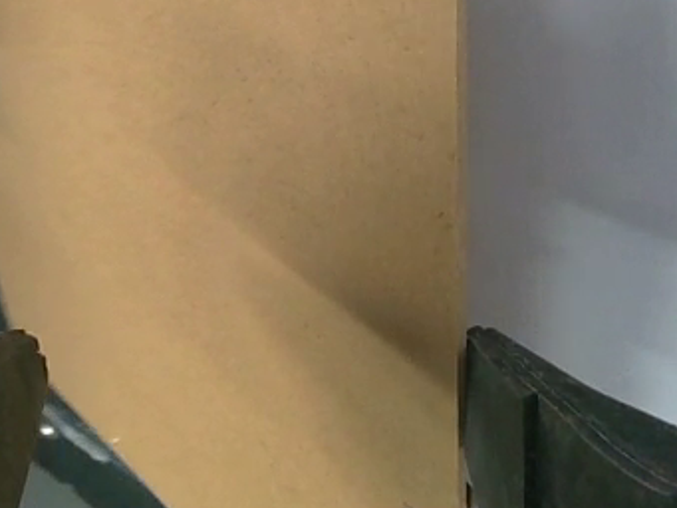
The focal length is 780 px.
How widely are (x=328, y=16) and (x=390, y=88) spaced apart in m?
0.016

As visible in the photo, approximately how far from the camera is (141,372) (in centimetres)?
26.5

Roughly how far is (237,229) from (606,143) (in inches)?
3.40

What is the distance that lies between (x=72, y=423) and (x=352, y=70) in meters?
0.339

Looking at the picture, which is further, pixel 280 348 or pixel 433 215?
pixel 280 348

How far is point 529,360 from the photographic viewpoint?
121 mm

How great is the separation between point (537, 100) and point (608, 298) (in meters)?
0.053

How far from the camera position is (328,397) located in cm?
17.7

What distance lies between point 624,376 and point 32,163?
199 millimetres

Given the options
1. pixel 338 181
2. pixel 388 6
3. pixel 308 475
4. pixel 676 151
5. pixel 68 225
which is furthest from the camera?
pixel 68 225

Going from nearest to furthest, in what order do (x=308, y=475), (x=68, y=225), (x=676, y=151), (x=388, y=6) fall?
1. (x=388, y=6)
2. (x=676, y=151)
3. (x=308, y=475)
4. (x=68, y=225)

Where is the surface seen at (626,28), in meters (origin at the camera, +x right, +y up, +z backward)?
(0.060, 0.048, -0.168)

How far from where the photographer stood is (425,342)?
0.143 meters

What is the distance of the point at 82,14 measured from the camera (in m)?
0.193

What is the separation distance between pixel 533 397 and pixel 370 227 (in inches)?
1.90

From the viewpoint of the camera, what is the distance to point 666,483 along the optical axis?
7.6 cm

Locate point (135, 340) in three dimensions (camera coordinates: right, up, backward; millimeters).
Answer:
(-68, -29, -256)

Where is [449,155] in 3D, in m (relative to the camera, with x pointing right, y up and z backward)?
(0.017, 0.015, -0.122)

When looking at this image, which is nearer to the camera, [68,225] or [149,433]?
[68,225]

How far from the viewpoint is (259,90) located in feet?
0.494

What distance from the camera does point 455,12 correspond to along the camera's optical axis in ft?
0.364

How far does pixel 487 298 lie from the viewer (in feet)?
0.722

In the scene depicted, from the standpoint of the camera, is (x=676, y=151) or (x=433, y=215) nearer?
(x=433, y=215)
